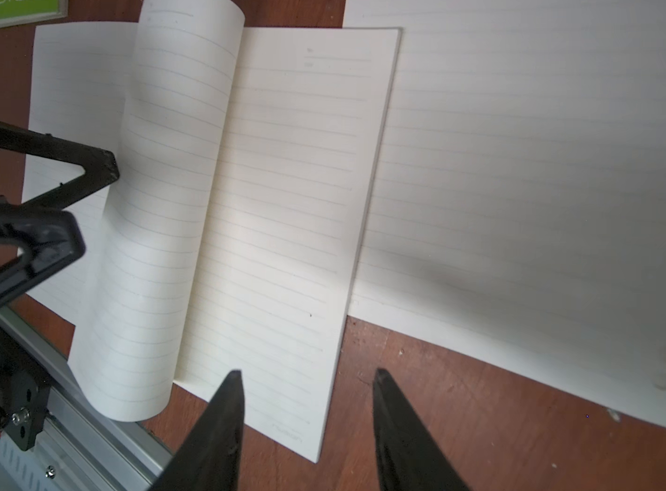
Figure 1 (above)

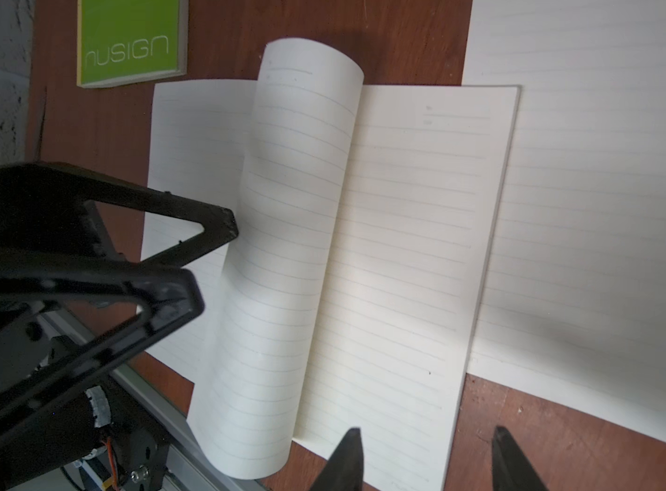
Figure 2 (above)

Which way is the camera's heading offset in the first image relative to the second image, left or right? Right
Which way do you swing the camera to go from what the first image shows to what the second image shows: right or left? Left
